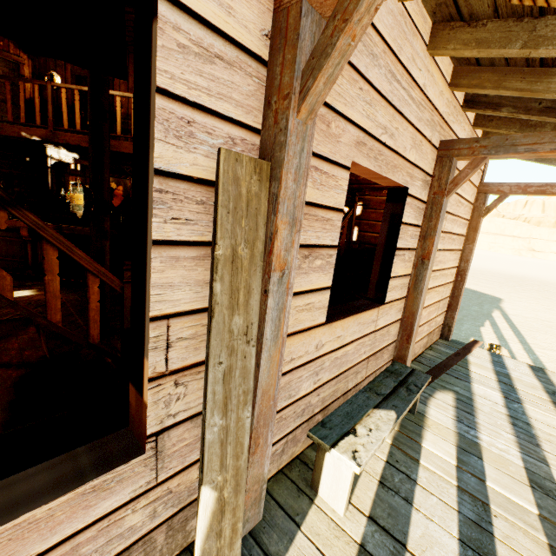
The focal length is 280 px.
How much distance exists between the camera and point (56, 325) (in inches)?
84.7

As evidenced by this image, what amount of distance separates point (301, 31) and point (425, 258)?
2627 millimetres

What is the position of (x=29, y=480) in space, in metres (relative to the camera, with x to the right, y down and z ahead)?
(-0.92, 0.75, 1.03)

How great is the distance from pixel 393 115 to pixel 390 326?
2075mm

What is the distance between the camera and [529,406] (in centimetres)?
329

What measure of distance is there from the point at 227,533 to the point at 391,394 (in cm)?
168

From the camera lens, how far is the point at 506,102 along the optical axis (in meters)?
2.87

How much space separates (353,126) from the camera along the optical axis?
1744 mm

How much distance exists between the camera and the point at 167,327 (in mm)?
1141

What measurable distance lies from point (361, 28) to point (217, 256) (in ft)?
3.28

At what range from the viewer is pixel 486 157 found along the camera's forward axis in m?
2.66

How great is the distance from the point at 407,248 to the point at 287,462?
90.1 inches

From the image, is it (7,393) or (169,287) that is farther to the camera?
(7,393)

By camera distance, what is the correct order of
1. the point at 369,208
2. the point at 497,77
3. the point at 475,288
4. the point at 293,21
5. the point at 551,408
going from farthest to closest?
the point at 475,288
the point at 369,208
the point at 551,408
the point at 497,77
the point at 293,21

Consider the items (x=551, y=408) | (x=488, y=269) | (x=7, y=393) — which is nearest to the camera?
(x=7, y=393)

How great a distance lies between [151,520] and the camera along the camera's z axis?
51.6 inches

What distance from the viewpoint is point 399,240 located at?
8.91 ft

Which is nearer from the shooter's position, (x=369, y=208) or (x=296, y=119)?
(x=296, y=119)

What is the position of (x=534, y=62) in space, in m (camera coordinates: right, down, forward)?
(2.07, -1.74, 2.24)

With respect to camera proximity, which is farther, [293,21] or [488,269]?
[488,269]

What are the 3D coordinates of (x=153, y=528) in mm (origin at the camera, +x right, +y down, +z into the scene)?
(-596, 1198, 1329)

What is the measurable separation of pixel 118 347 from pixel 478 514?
3805 millimetres

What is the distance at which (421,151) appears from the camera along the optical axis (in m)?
2.62
